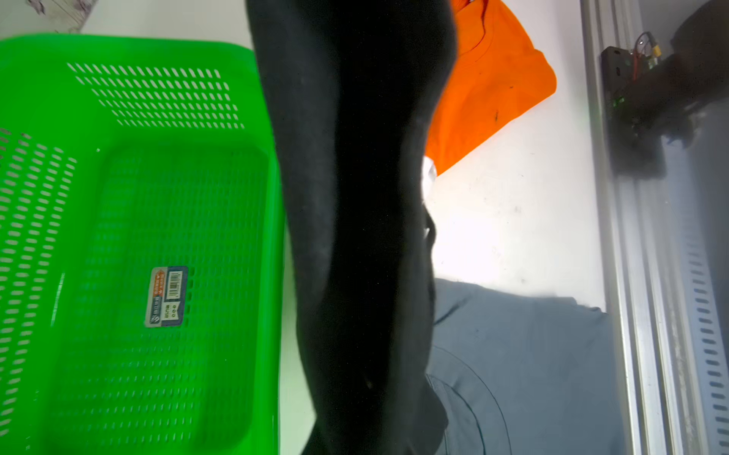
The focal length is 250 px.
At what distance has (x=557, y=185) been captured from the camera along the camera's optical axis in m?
0.341

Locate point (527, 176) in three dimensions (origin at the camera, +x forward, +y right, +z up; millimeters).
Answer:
(340, 222, 60)

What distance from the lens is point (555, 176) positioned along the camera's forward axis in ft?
1.129

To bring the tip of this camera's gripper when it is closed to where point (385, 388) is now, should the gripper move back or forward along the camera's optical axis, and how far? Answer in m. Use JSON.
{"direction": "back", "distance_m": 0.034}

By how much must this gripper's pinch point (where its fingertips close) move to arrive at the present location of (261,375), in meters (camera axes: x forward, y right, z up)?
(0.083, -0.070, -0.049)

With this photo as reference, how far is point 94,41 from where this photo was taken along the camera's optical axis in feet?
0.702

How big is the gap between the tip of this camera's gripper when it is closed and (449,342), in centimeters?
20.1

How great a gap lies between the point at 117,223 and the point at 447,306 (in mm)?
364

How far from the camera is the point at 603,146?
1.188ft

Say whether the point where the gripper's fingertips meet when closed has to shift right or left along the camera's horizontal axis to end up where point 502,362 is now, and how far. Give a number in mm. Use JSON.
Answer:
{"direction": "right", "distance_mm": 148}

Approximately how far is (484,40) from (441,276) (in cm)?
31.5

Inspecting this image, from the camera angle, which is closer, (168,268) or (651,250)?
(168,268)

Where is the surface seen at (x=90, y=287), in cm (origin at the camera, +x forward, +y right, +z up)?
(25.9, -27.5, -6.0)

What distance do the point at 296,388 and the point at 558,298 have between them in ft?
1.008

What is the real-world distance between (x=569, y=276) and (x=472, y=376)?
17.4 cm

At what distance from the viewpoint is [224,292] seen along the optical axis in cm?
26.8

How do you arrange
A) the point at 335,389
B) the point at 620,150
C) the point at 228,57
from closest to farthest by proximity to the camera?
the point at 335,389, the point at 228,57, the point at 620,150

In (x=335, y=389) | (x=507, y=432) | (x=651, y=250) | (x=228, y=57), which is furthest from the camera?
(x=651, y=250)

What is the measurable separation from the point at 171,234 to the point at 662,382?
1.898 feet

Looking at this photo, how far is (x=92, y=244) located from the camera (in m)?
0.269

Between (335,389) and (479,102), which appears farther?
(479,102)

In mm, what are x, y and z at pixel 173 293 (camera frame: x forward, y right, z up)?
(265, -194, -67)

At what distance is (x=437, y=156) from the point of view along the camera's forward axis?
312mm

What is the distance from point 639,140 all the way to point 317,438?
0.533 metres

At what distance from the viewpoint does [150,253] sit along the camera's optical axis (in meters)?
0.272

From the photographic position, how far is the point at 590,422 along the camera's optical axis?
26.3 cm

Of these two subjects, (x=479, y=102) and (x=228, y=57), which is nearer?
(x=228, y=57)
